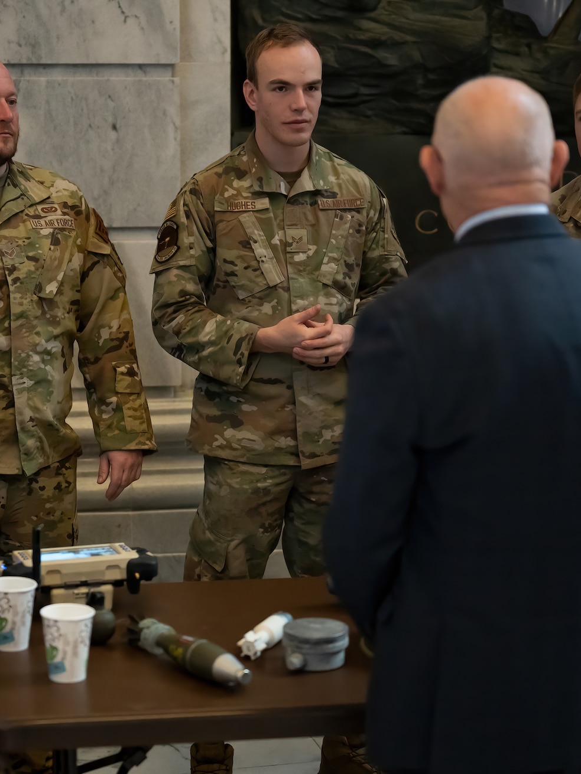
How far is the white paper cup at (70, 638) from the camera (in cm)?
401.9
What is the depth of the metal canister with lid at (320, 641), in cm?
407.1
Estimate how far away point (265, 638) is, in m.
4.132
